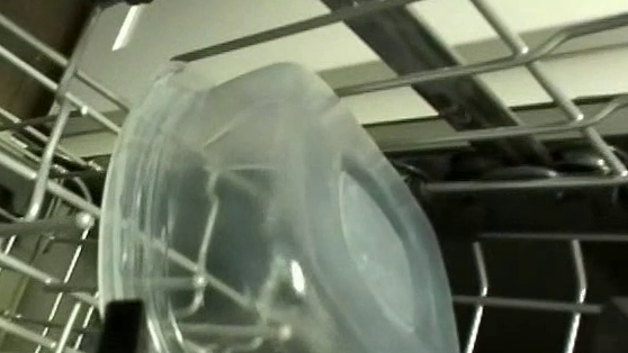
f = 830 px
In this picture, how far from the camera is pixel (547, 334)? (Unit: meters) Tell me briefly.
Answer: The distance from the camera to pixel (547, 334) is 0.418 m.
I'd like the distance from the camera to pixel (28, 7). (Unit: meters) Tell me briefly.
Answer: Pixel (28, 7) has a depth from the camera of 0.760 m.
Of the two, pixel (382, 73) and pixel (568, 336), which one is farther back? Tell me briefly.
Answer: From the camera's viewpoint, the farther of pixel (382, 73) and pixel (568, 336) is pixel (382, 73).
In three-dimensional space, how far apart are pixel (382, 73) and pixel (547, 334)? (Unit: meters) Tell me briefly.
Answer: The straight-line distance between pixel (382, 73) and pixel (547, 334) is 0.163 m.
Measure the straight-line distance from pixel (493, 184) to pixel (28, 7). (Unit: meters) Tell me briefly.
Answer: Going straight from pixel (493, 184) to pixel (28, 7) covers 0.531 m.
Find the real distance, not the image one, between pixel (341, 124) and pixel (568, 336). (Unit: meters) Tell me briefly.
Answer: The vector from pixel (341, 124) to pixel (568, 336) has a length of 0.182 m.
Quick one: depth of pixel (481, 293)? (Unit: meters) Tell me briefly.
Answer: From where the picture was taken, pixel (481, 293) is about 0.451 m away.
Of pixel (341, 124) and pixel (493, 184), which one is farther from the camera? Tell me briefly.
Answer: Looking at pixel (493, 184) and pixel (341, 124), the one further back is pixel (493, 184).
